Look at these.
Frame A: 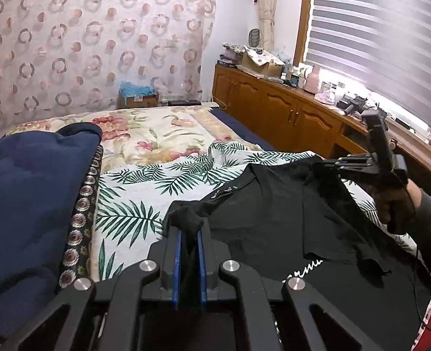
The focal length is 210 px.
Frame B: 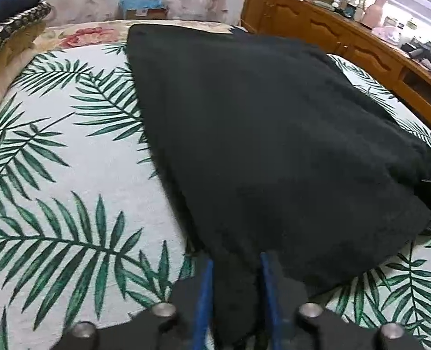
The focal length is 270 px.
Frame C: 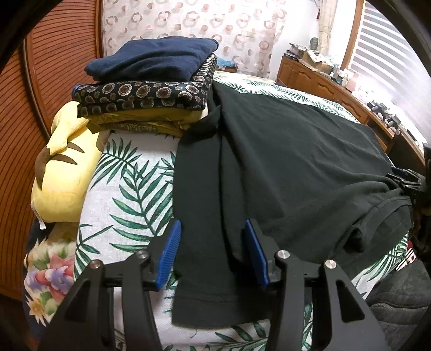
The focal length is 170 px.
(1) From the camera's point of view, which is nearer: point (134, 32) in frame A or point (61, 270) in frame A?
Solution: point (61, 270) in frame A
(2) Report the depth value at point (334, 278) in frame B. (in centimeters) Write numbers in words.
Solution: twelve centimetres
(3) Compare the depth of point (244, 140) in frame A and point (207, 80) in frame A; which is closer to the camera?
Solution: point (244, 140) in frame A
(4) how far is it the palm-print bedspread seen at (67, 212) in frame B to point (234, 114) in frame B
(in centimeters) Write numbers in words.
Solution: thirteen centimetres
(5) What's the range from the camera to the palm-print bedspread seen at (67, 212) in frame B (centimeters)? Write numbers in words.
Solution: fourteen centimetres
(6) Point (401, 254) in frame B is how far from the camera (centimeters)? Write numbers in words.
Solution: sixteen centimetres
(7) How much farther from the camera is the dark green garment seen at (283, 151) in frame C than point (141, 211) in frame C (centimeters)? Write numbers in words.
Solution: five centimetres
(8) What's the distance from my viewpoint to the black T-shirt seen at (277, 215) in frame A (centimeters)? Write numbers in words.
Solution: thirty centimetres
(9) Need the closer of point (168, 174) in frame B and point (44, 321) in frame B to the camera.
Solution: point (44, 321) in frame B
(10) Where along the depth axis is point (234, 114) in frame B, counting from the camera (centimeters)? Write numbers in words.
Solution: nineteen centimetres
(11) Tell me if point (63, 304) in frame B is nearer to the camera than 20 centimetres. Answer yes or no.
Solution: yes
